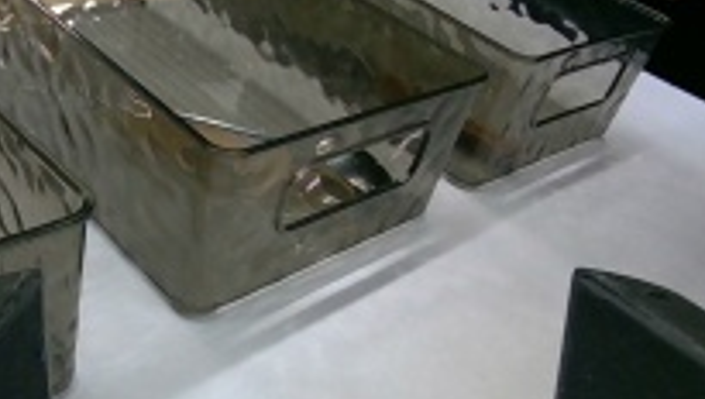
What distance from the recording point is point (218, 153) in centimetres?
23.2

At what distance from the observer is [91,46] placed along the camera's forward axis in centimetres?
26.3

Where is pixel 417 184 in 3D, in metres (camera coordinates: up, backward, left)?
(0.006, -0.343, -0.028)

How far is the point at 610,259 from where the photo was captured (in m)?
0.39

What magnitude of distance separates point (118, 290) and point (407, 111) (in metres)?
0.13

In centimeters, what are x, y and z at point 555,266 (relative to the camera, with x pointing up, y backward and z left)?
(-3.3, -37.0, -9.5)

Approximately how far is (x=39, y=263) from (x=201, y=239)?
0.07 meters

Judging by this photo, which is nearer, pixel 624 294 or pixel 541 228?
pixel 624 294

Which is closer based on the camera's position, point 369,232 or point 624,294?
point 624,294

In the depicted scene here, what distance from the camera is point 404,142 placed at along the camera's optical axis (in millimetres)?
346

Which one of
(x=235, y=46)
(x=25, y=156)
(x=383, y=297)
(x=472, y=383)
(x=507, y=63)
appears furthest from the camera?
(x=235, y=46)

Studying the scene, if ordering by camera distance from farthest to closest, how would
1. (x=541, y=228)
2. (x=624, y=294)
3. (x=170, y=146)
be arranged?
1. (x=541, y=228)
2. (x=170, y=146)
3. (x=624, y=294)

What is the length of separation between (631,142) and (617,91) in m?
0.05

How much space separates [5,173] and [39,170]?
0.03m

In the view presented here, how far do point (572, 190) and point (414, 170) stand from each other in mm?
139

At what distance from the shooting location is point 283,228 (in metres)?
0.28

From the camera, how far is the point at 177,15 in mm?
472

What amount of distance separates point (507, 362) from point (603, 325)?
21.7cm

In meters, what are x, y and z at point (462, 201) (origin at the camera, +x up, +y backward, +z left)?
(-0.002, -0.395, -0.055)

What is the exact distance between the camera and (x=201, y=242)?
25.4 cm

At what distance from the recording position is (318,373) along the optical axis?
0.27 metres

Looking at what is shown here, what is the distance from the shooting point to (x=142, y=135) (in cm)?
25.5

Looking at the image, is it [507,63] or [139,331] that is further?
[507,63]
